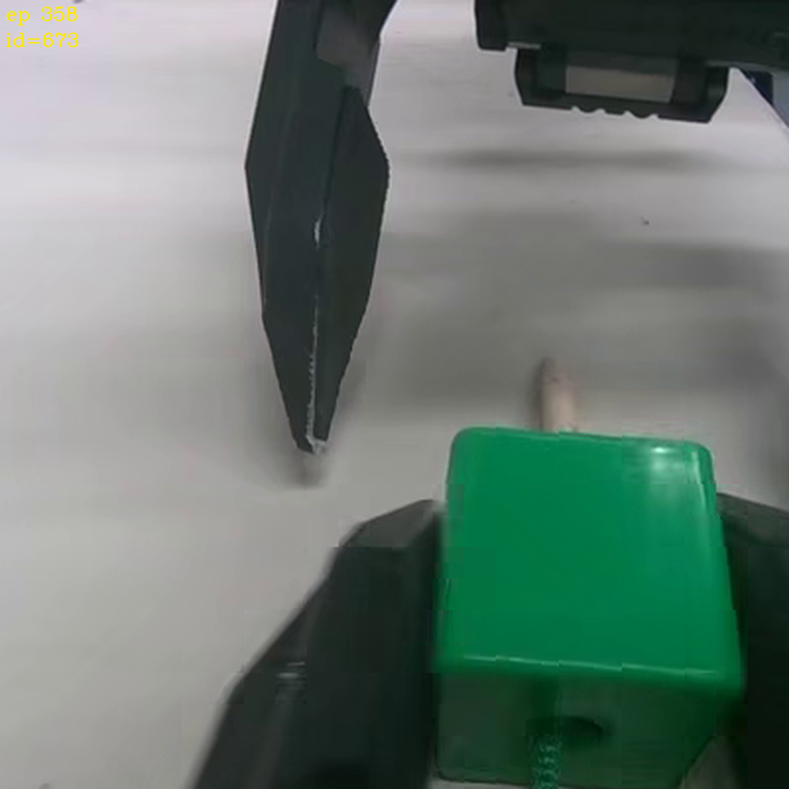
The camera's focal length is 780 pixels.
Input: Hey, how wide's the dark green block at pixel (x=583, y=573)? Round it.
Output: 3 centimeters
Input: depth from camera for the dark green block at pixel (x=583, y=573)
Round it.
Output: 8 centimeters
